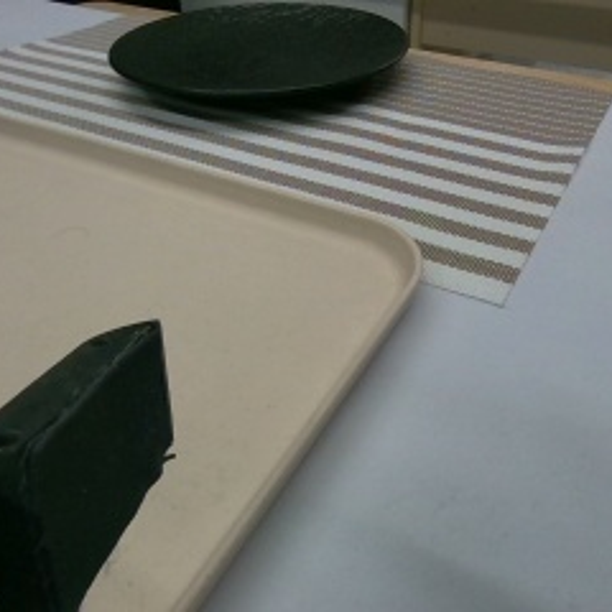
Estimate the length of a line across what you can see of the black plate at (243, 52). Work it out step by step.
Physical size ≈ 19.9 cm
Edges: (110, 60), (406, 43)
Size in pixels = sqrt((406 - 110)^2 + (60 - 43)^2) = 296 px
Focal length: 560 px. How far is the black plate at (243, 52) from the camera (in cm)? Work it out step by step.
Distance = focal length * physical size / size in pixels = 560 * 19.9 / 296 = 37.6 cm
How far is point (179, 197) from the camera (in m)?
0.267
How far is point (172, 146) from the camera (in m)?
0.313
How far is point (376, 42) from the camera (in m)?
0.398
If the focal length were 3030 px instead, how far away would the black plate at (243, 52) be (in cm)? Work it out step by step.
Distance = focal length * physical size / size in pixels = 3030 * 19.9 / 296 = 203.7 cm
